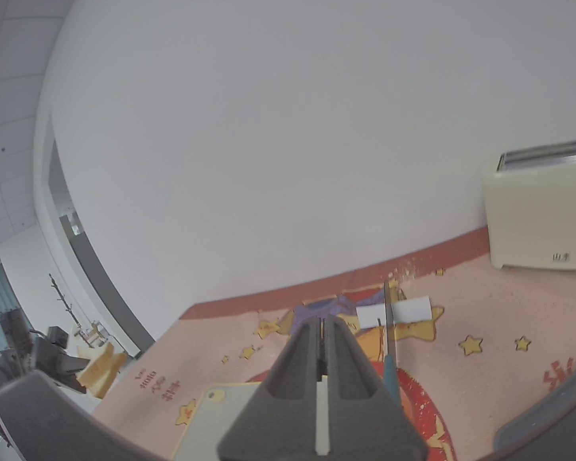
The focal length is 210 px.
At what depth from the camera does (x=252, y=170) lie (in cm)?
48.1

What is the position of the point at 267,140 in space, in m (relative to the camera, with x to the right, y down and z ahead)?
(-0.051, -0.199, 0.437)

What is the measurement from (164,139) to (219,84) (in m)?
0.26

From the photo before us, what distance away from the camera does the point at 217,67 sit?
0.41 metres

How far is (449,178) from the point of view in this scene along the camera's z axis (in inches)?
12.60

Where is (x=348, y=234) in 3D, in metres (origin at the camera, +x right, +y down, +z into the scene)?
(0.135, 0.010, 0.450)

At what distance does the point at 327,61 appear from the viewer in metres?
0.32

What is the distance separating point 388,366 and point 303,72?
499 mm

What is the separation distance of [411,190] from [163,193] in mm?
723

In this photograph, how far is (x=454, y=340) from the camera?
196 mm

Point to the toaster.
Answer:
[559, 209]

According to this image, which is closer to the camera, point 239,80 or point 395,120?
point 395,120

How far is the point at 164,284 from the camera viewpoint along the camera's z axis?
872mm

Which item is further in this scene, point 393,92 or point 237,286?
point 237,286

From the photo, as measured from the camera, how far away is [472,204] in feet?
1.04

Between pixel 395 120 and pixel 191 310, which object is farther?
pixel 191 310

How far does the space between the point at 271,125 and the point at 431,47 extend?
1.195 ft

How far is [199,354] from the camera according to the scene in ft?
1.52
